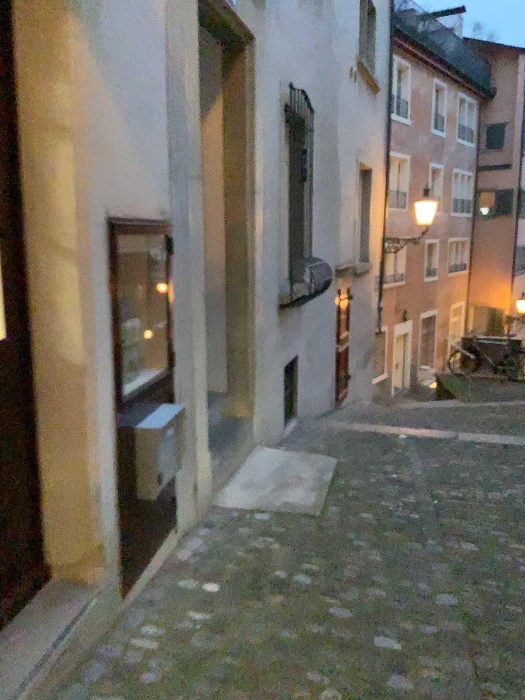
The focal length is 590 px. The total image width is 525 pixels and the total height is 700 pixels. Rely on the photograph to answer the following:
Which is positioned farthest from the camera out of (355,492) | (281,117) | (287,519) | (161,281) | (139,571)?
(281,117)

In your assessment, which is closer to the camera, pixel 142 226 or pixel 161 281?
pixel 142 226

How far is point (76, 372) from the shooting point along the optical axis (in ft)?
6.65

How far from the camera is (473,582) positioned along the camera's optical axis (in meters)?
2.78

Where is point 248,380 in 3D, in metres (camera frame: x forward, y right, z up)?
(4.74, -0.10, -0.30)

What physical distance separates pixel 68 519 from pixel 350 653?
1126mm

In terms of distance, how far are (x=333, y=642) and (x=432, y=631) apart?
0.43 meters

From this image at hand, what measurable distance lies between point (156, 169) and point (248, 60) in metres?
2.21

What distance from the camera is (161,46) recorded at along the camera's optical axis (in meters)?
2.44

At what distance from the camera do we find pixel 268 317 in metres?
4.86

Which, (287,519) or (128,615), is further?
(287,519)

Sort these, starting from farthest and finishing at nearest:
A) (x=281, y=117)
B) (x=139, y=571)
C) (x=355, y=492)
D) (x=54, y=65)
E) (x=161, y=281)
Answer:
(x=281, y=117) > (x=355, y=492) > (x=161, y=281) > (x=139, y=571) > (x=54, y=65)

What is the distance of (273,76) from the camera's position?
4.63m

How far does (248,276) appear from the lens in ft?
14.7

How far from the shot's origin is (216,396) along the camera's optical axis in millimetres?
4195

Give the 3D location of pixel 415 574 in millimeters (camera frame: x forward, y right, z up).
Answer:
(2812, 737, -1109)

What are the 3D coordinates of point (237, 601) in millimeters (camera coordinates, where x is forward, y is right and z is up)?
(2459, -98, -1084)

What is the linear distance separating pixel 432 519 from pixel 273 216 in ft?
8.65

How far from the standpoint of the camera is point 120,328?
8.02 ft

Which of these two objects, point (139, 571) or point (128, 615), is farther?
point (139, 571)

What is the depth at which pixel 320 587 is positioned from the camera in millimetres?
2611

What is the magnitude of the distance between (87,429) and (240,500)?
1692 mm

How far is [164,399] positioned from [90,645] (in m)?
1.03
